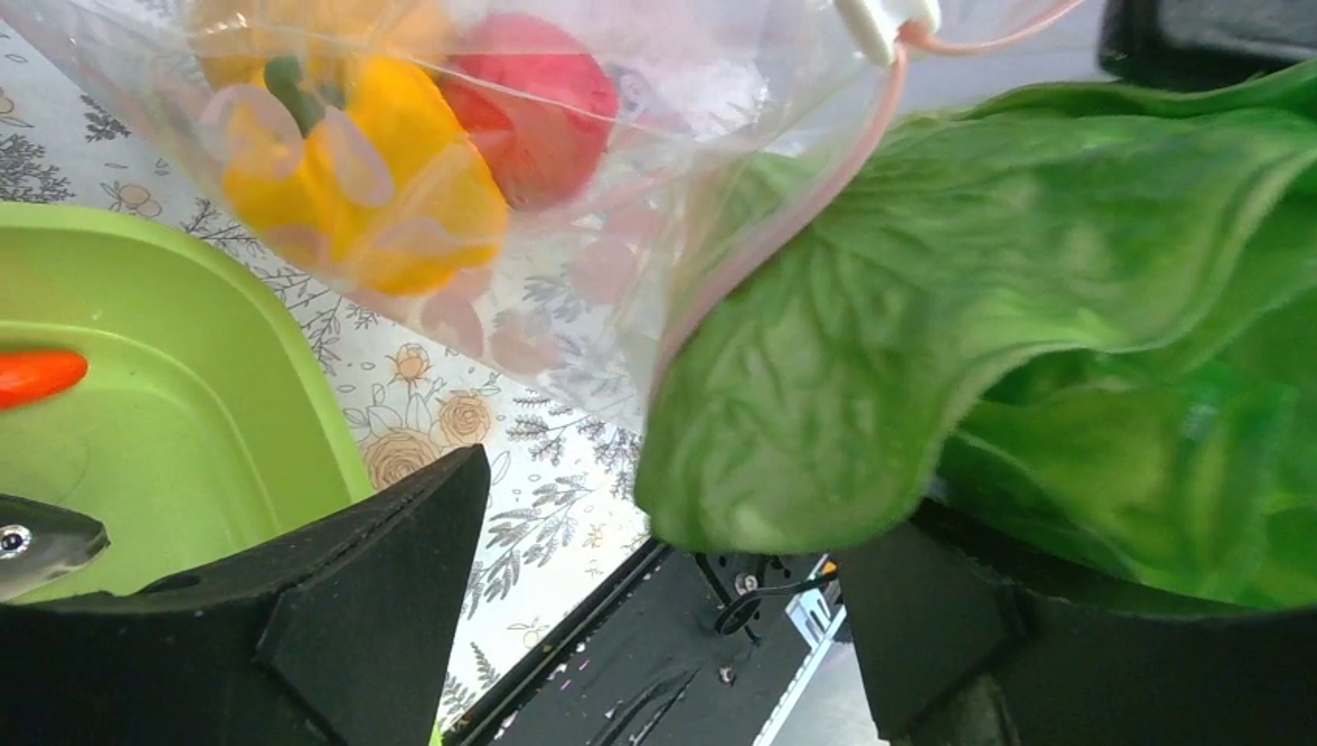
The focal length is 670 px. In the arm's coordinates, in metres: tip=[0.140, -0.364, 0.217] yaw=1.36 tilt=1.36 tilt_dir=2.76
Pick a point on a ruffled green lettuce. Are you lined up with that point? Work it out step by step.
Ruffled green lettuce: at (994, 311)
Spot straight below the gripper: (652, 464)
Offset right in the image ≈ -0.012 m (measured in the arm's xy plane; from this camera angle, the point appears right of the landing spot)
Offset up in the image ≈ -0.003 m
Image right, in the arm's axes = (cos(yaw), sin(yaw)) = (cos(1.36), sin(1.36)) = (0.209, 0.978)
Image up, in the arm's axes = (-sin(yaw), cos(yaw)) = (-0.978, 0.209)
Move = offset right × image right + offset up × image up = -0.012 × (0.209, 0.978) + (-0.003) × (-0.978, 0.209) = (0.000, -0.012) m
New position = tip + move = (0.140, -0.364) + (0.000, -0.012) = (0.140, -0.376) m
Length of the move = √(0.000² + (-0.012)²) = 0.012 m
Lined up (within 0.02 m)? 0.012 < 0.02, so yes
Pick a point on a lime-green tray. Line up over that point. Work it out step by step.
Lime-green tray: at (187, 420)
Spot straight below the gripper: (652, 464)
Offset right in the image ≈ -0.084 m
Offset up in the image ≈ 0.050 m
Image right, in the arm's axes = (cos(yaw), sin(yaw)) = (cos(1.36), sin(1.36)) = (0.209, 0.978)
Image up, in the arm's axes = (-sin(yaw), cos(yaw)) = (-0.978, 0.209)
Move = offset right × image right + offset up × image up = -0.084 × (0.209, 0.978) + 0.050 × (-0.978, 0.209) = (-0.066, -0.072) m
New position = tip + move = (0.140, -0.364) + (-0.066, -0.072) = (0.074, -0.436) m
Length of the move = √((-0.066)² + (-0.072)²) = 0.098 m
Lined up before moving (within 0.02 m)? 0.098 ≥ 0.02, so no
